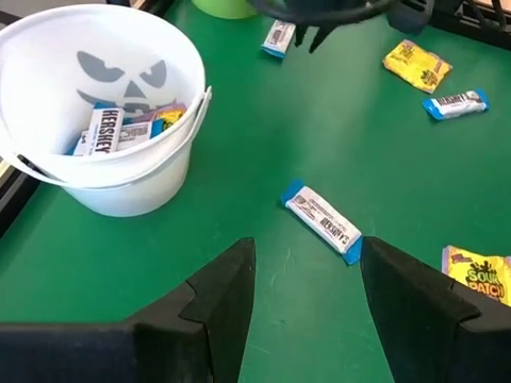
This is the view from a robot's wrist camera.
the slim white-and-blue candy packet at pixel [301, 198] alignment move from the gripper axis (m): right by 0.009, down by 0.062
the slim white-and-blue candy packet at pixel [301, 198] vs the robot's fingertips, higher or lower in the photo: higher
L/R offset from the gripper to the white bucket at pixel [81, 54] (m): left by 0.177
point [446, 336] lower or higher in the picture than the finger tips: lower
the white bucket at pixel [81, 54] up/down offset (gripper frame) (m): up by 0.067
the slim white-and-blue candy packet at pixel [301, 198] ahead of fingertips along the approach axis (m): 0.216
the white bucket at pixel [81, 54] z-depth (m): 0.284
